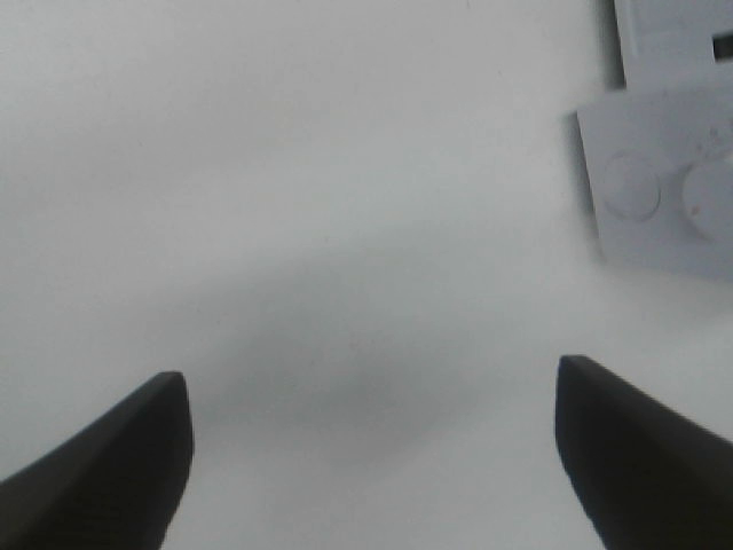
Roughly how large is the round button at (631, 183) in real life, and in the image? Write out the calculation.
Physical size ≈ 3.3 cm
Endpoints: (631, 154), (631, 219)
Apparent size = 219 - 154 = 65 px
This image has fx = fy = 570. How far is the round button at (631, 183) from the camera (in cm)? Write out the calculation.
Depth = focal length · physical size / apparent size = 570 · 3.3 / 65 = 28.9 cm
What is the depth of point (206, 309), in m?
0.267
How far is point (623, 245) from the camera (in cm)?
30.2
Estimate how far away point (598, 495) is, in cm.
10.3
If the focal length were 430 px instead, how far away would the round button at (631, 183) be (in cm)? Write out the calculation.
Depth = focal length · physical size / apparent size = 430 · 3.3 / 65 = 21.8 cm
